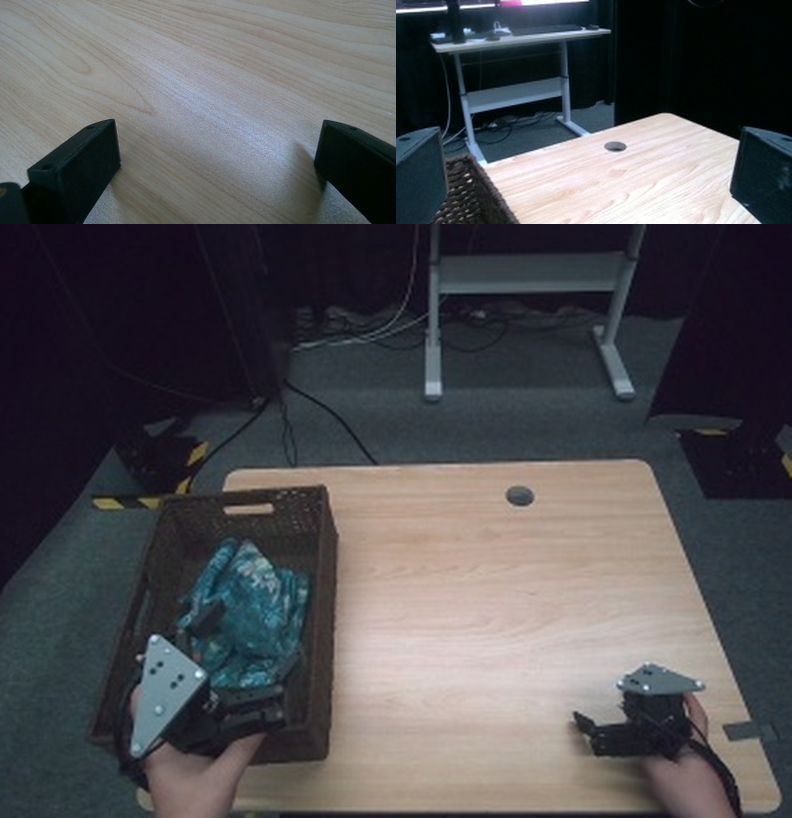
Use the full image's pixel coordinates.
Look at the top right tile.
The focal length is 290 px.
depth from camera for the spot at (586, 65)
Approximately 2.460 meters
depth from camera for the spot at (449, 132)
Approximately 1.972 meters
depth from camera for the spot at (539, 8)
Approximately 1.960 meters
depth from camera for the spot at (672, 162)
Approximately 0.617 meters
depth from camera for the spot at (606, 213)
Approximately 0.469 meters
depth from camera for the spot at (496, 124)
Approximately 2.219 meters
